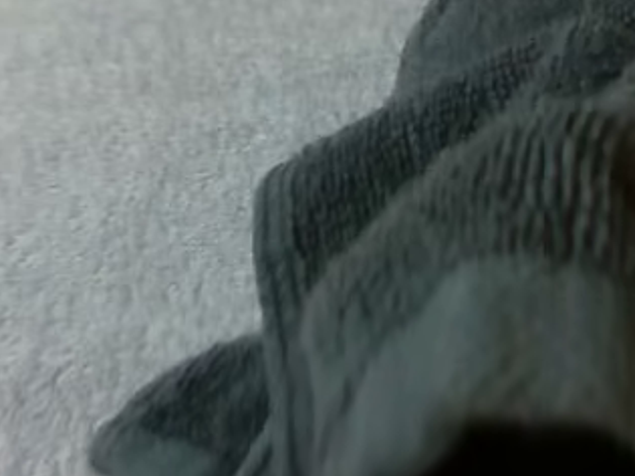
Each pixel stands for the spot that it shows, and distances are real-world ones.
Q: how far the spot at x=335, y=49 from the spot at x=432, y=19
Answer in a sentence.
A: The vector from the spot at x=335, y=49 to the spot at x=432, y=19 has a length of 47 millimeters.
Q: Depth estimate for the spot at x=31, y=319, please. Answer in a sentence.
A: The spot at x=31, y=319 appears at a camera distance of 312 millimeters.
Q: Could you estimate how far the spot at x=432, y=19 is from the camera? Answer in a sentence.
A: Along the camera's viewing axis, the spot at x=432, y=19 is 266 millimeters out.
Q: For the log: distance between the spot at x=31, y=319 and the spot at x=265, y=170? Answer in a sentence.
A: The Euclidean distance from the spot at x=31, y=319 to the spot at x=265, y=170 measures 69 millimeters.
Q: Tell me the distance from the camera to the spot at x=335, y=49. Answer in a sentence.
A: The depth of the spot at x=335, y=49 is 309 millimeters.
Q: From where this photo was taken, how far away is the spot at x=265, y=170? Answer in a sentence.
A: The depth at the spot at x=265, y=170 is 303 millimeters.
